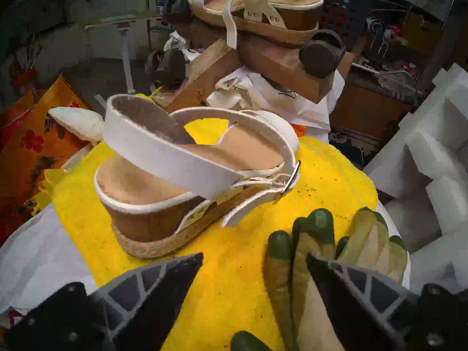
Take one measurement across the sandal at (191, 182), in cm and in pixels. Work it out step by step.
Real size ≈ 11.2 cm
Endpoints: (96, 171), (283, 194)
Apparent size = √((283 − 96)² + (194 − 171)²) = 188 px
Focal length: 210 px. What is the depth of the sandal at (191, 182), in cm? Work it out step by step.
Depth = focal length × real size / apparent size = 210 × 11.2 / 188 = 12.5 cm
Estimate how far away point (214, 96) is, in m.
0.32
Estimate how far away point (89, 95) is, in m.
1.80
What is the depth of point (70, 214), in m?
0.16
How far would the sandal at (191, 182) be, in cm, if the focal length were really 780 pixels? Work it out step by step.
Depth = focal length × real size / apparent size = 780 × 11.2 / 188 = 46.5 cm
